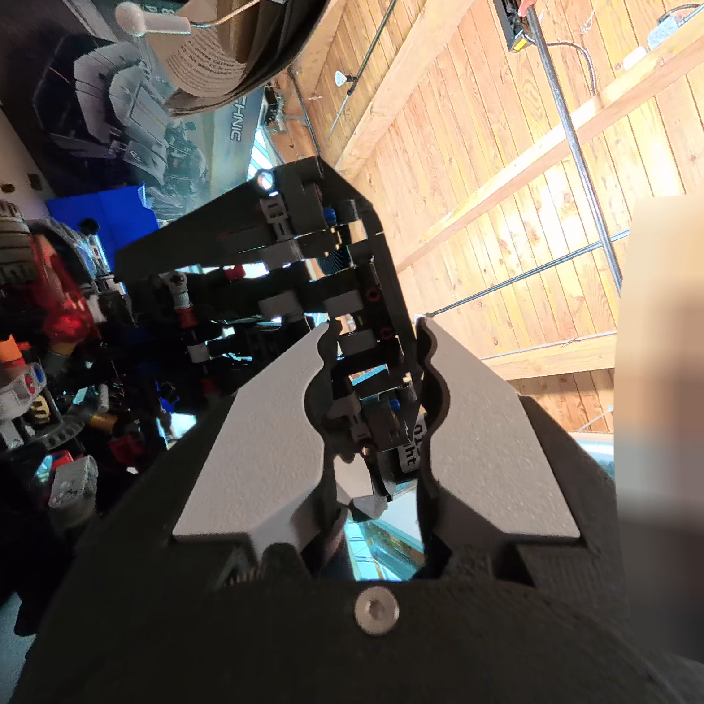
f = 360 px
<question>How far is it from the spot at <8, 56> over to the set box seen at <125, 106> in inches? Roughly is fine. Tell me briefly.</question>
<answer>roughly 4 inches</answer>
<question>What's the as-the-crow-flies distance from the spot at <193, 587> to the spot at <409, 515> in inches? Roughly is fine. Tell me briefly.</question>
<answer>My estimate is 157 inches.</answer>
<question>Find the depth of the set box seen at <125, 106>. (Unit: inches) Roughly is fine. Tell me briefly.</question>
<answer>It's 17 inches away.</answer>
